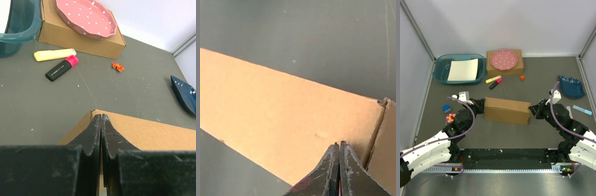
[request] What is the depth value of point <202, 71>?
[reply] 0.270 meters
[request] How far from the camera would you say the box at <259, 104> is?
[reply] 0.204 meters
[request] Distance between point <376, 68> and point <324, 124> please
[reply] 0.224 meters
[request] How far from the camera would you say point <324, 124> is?
[reply] 0.162 meters
